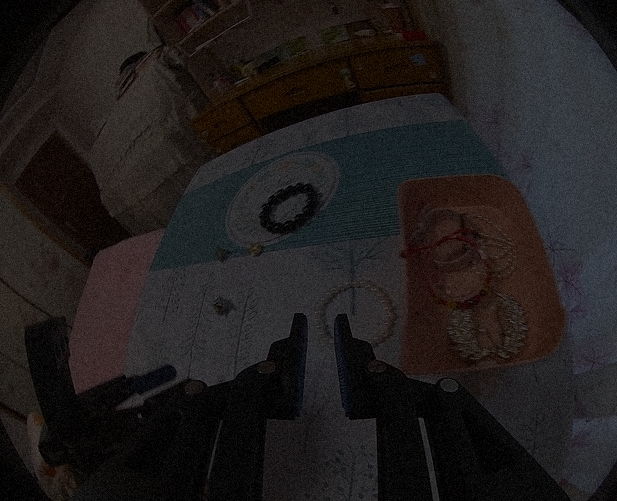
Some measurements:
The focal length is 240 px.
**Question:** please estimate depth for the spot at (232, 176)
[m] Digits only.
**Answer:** 0.461

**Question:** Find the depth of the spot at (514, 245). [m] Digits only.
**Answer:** 0.174

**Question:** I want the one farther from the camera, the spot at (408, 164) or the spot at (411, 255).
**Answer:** spot at (408, 164)

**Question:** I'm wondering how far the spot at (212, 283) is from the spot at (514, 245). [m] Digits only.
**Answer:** 0.377

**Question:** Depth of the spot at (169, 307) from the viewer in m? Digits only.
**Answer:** 0.335

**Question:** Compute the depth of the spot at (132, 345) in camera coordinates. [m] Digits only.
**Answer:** 0.337

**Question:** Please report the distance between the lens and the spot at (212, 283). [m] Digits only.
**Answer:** 0.315

